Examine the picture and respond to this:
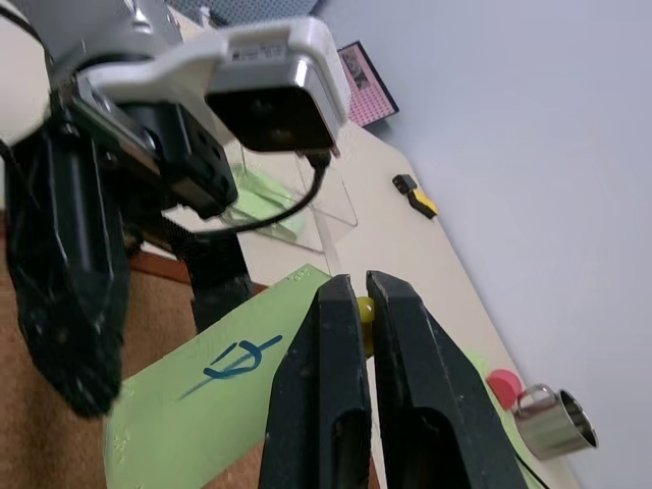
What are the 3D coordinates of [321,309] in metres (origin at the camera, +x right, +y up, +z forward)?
(0.000, -0.012, 0.078)

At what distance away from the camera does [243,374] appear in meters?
0.12

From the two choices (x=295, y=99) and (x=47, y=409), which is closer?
(x=295, y=99)

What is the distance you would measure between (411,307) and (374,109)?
0.94 metres

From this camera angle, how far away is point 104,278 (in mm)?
99

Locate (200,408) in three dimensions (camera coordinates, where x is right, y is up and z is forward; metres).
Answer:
(-0.035, -0.047, 0.116)

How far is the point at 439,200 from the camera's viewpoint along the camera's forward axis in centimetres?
82.1

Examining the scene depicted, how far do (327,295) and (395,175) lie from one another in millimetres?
736

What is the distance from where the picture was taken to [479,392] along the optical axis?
6.4 centimetres

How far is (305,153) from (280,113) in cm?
2.5

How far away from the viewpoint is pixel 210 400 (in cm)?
11.7

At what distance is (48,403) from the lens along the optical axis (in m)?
0.19

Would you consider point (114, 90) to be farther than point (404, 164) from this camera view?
No

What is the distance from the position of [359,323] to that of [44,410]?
0.19 meters

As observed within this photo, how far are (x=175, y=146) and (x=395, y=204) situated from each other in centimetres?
60.3

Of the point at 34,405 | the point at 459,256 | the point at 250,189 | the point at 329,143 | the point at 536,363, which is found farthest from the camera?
the point at 459,256

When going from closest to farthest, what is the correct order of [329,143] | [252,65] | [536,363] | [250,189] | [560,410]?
[252,65] < [329,143] < [250,189] < [560,410] < [536,363]

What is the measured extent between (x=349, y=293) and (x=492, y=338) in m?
0.63

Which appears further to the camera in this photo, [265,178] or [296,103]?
[265,178]

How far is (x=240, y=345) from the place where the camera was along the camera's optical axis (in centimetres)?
13.1

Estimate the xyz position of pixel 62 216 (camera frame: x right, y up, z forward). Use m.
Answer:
(-0.063, 0.007, 0.097)

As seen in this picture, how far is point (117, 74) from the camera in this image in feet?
0.43

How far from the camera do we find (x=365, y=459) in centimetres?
6.3
